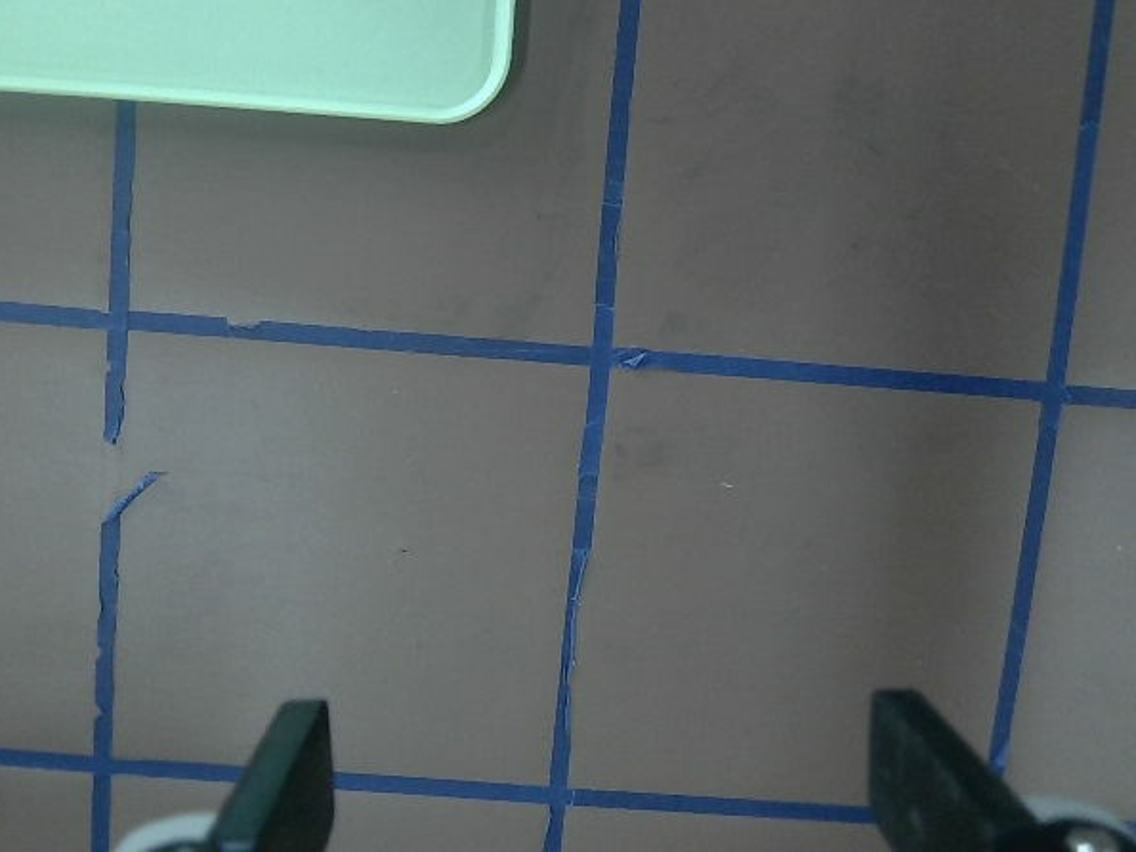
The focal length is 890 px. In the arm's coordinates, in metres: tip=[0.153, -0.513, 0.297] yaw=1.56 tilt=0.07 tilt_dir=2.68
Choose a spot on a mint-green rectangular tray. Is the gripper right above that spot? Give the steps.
Mint-green rectangular tray: pixel (348, 25)
Spot straight below the gripper: (542, 482)
Gap right in the picture ≈ -0.087 m
Gap up in the picture ≈ 0.227 m
Picture right, in the arm's axes = (cos(yaw), sin(yaw)) = (cos(1.56), sin(1.56)) = (0.011, 1.000)
Picture up, in the arm's axes = (-sin(yaw), cos(yaw)) = (-1.000, 0.011)
Move = gap right × picture right + gap up × picture up = -0.087 × (0.011, 1.000) + 0.227 × (-1.000, 0.011) = (-0.228, -0.085) m
Target = tip + move = (0.153, -0.513) + (-0.228, -0.085) = (-0.075, -0.598) m
Length of the move = √((-0.228)² + (-0.085)²) = 0.243 m
Lined up (within 0.02 m)? 0.243 ≥ 0.02, so no
